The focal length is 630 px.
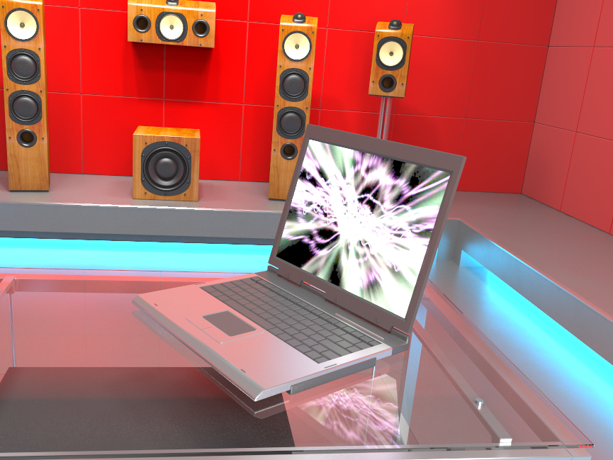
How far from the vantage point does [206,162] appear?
13.4 feet

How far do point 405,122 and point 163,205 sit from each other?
1.76m

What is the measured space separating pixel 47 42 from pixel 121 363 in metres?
3.43

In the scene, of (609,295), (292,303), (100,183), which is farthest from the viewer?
(100,183)

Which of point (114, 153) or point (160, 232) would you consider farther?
point (114, 153)

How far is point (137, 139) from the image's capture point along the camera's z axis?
3362 millimetres

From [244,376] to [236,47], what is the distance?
3.42m

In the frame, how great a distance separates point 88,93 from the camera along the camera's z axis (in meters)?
3.83

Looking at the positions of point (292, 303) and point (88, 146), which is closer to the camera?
point (292, 303)

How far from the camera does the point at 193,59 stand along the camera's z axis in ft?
12.7

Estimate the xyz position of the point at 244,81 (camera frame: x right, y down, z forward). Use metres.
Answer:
(-0.39, -0.94, 3.97)

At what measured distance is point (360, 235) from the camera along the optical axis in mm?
995

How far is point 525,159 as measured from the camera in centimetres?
445

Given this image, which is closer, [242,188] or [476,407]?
[476,407]

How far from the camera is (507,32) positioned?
13.7ft

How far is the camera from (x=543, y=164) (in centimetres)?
425

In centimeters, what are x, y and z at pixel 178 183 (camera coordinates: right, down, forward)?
(-71, -26, 347)

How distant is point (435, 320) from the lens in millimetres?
1039

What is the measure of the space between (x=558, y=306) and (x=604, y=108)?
157 cm

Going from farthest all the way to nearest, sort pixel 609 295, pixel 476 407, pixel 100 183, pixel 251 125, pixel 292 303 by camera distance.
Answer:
pixel 251 125
pixel 100 183
pixel 609 295
pixel 292 303
pixel 476 407

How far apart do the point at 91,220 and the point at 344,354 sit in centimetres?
270

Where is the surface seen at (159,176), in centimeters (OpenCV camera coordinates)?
(-81, -30, 344)

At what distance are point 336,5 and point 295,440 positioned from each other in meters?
3.65
